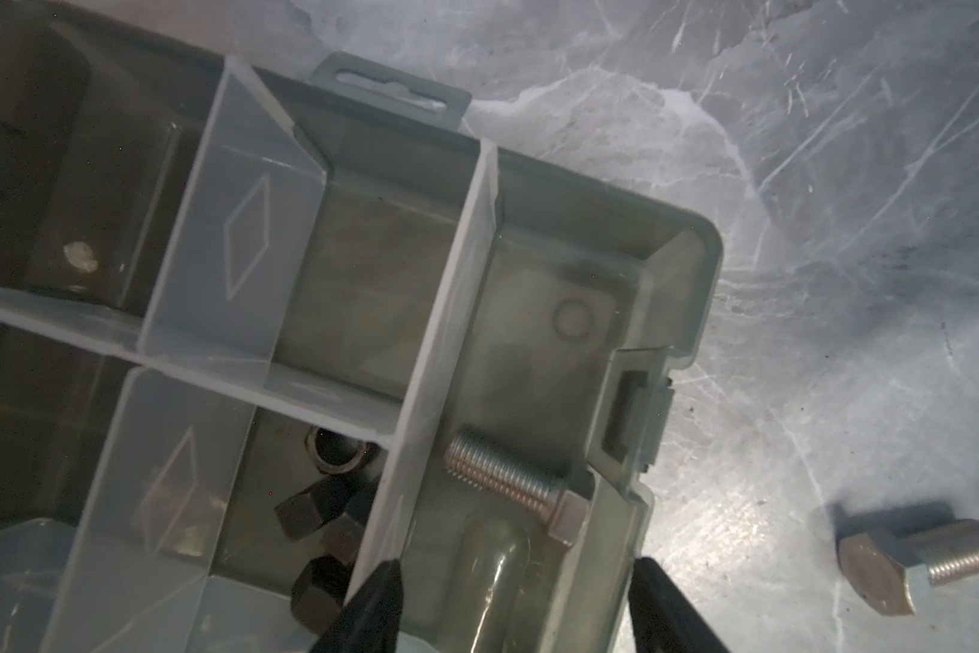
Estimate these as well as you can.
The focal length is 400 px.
> how far till the fingertips are even with the black nut at pixel (342, 535)
No need to be exact. Tell me briefly.
I'd say 3 centimeters.
> gripper has to go left to reach the silver screw at pixel (893, 571)?
nope
> Please say if the black nut at pixel (342, 535) is on the left or right of the tool. Tell me briefly.
Left.
> How far back from the lens is the silver screw at pixel (893, 571)? No need to be exact. Tell me briefly.
Roughly 13 centimeters.
